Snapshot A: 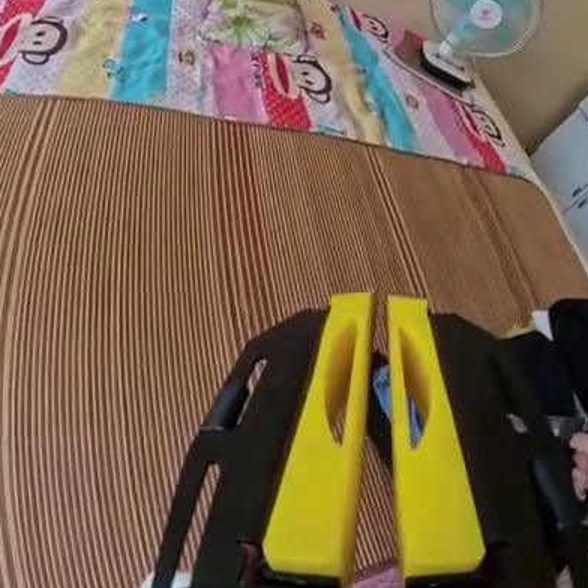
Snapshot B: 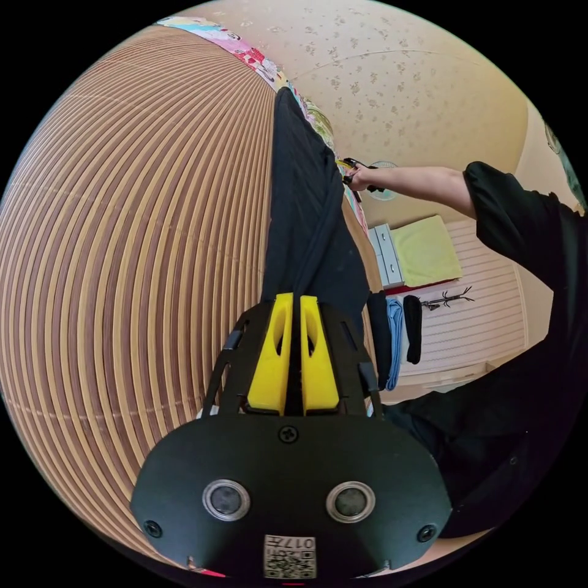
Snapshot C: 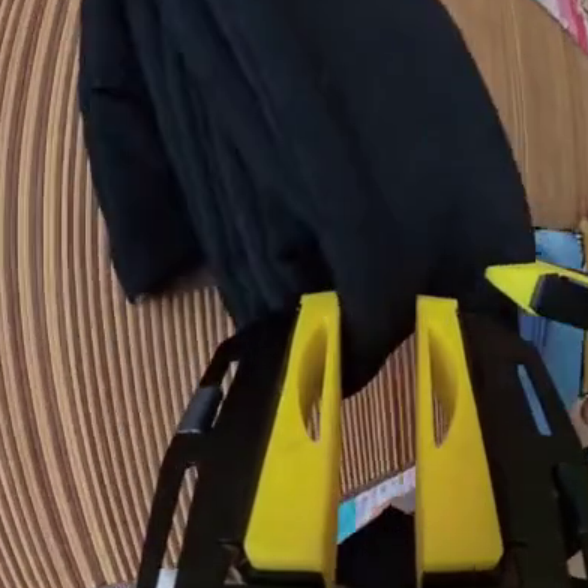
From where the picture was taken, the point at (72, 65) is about 10.2 inches away.
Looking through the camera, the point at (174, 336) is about 12.0 inches away.
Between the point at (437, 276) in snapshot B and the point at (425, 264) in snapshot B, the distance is 11.2 inches.
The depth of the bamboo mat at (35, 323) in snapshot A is 20.4 inches.
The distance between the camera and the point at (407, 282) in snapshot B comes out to 101.2 inches.
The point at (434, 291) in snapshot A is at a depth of 31.2 inches.
